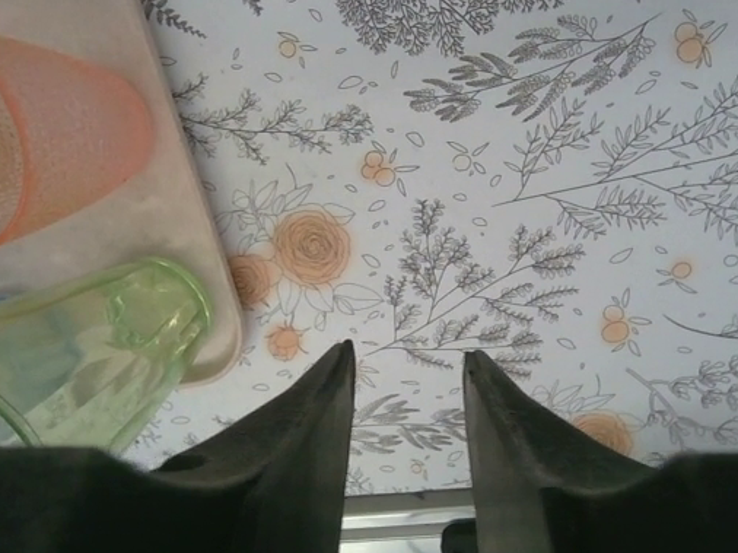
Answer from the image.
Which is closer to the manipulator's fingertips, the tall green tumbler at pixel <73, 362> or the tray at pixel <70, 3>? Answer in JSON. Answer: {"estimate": "tall green tumbler"}
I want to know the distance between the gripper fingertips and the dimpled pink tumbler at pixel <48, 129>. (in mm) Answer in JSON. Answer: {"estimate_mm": 149}
